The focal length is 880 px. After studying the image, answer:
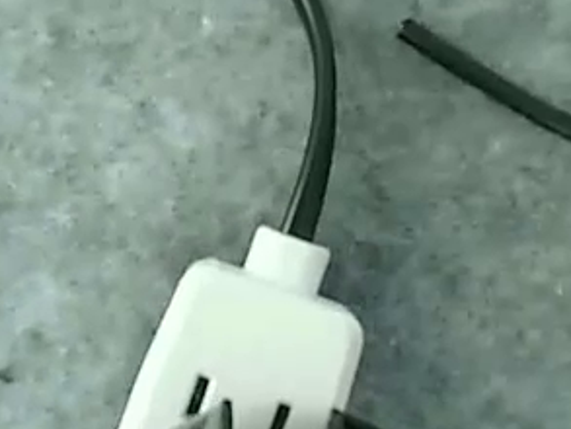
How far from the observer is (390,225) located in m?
0.130

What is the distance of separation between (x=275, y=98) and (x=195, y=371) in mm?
42

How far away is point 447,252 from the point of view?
5.11 inches

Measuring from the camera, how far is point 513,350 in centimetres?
12.9

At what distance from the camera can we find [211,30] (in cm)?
13.2

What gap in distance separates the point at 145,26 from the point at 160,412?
5.6 centimetres

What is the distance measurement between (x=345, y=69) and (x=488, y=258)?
3.5cm

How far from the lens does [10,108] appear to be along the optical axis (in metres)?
0.132

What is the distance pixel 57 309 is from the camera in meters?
0.131

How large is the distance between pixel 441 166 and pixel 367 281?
0.80 inches

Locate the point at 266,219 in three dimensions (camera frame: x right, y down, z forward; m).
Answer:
(-0.003, 0.001, 0.131)

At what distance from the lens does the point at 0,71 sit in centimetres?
13.2

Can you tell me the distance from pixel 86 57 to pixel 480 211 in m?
0.062

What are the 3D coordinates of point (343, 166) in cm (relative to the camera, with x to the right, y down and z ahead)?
(0.9, -0.7, 13.1)

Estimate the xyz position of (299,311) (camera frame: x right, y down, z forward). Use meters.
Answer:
(0.002, 0.013, 0.118)

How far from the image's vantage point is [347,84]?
0.132 meters

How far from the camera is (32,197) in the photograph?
131 mm
